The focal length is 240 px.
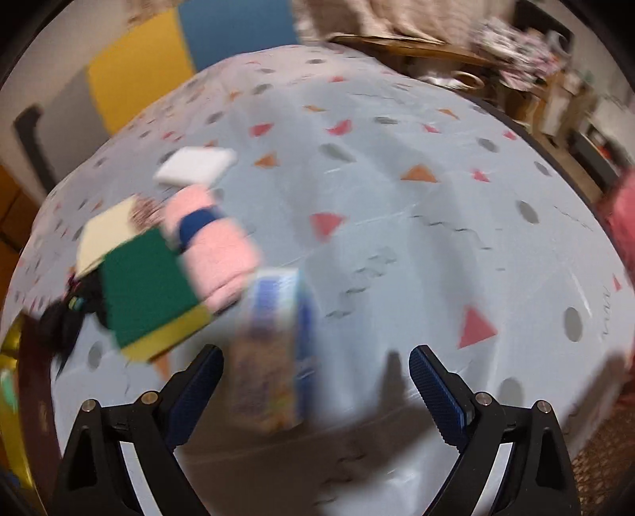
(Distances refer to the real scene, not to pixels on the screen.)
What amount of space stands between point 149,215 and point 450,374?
0.876ft

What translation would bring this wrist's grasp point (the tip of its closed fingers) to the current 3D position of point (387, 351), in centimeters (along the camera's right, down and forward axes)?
(4.1, 0.8, 0.7)

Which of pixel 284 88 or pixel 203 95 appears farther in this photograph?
pixel 203 95

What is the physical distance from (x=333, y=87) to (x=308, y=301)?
1.116 feet

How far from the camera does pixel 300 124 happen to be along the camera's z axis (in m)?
0.24

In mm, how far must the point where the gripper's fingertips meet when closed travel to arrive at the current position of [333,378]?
25

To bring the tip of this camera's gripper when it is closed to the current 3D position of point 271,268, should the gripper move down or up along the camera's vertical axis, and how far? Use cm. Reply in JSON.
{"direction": "up", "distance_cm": 4.3}

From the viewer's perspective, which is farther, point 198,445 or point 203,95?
point 203,95

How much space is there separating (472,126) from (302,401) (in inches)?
15.23

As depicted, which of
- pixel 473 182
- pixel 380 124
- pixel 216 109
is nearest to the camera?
pixel 473 182

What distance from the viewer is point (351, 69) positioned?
32.3 cm

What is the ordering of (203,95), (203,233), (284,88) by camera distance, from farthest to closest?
(203,95), (284,88), (203,233)

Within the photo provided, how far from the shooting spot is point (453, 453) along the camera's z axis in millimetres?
98

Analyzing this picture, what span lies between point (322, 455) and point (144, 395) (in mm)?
101

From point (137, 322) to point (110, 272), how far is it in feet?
0.20

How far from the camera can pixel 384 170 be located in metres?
0.21

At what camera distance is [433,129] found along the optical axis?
23.7cm

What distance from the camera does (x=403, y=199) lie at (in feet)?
0.61

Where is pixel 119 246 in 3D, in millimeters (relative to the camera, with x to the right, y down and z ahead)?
(-166, -26, 156)

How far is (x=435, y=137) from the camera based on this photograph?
0.23m

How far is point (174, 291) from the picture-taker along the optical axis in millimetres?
139

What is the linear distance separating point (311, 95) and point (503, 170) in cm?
28.0

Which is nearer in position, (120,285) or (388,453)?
(388,453)

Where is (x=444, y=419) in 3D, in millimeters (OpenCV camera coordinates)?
(47, 52, 69)

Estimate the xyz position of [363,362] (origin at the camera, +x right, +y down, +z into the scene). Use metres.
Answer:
(0.028, 0.050, 0.136)

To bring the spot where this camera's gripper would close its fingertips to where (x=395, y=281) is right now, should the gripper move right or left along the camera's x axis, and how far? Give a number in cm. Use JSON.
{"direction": "right", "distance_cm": 5.1}

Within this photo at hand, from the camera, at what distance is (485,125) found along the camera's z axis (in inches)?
9.83
